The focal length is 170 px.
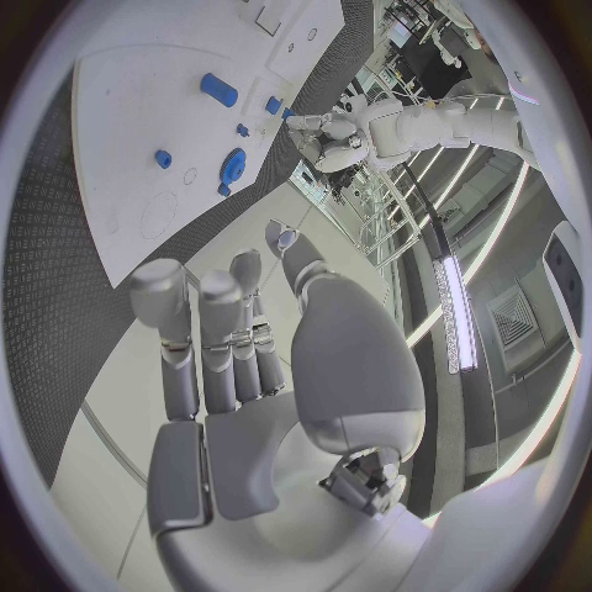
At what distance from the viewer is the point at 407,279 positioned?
232.0 cm

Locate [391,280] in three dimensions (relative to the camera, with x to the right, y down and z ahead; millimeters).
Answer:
(1656, -192, 2400)

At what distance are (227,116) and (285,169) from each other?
529mm

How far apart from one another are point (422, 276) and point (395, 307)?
66.2 centimetres

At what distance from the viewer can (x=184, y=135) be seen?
0.134 metres

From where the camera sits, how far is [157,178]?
0.458 ft

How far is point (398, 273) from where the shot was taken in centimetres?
232.3

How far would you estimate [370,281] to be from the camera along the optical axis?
1287 millimetres

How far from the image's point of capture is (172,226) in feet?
0.742

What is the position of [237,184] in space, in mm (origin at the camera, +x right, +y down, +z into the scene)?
(-125, -211, 349)

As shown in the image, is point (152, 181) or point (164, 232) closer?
point (152, 181)

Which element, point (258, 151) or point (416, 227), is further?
point (416, 227)

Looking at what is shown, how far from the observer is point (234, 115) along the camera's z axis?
0.180 metres

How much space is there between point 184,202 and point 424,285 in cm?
285.3

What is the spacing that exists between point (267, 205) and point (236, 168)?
83.5 centimetres

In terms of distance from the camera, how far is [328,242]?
121.7 centimetres
